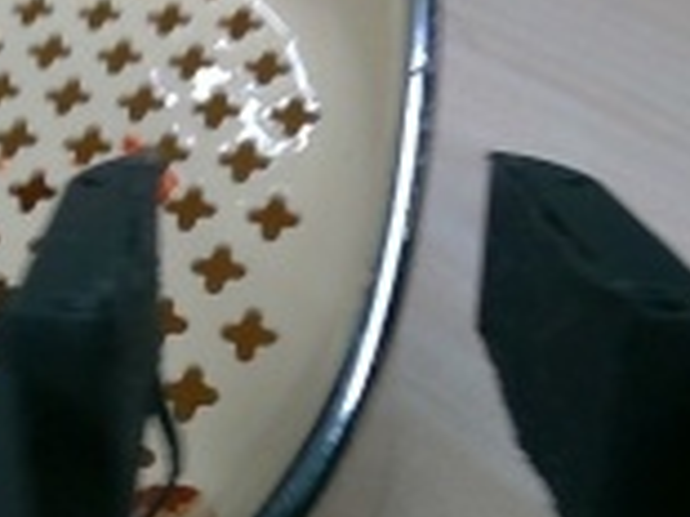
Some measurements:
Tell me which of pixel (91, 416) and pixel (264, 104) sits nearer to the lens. pixel (91, 416)
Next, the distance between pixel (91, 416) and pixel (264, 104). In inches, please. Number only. 3.4
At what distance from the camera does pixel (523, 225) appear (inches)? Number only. 3.6
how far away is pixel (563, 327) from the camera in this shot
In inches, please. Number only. 3.3
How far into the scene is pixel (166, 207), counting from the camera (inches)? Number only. 5.7
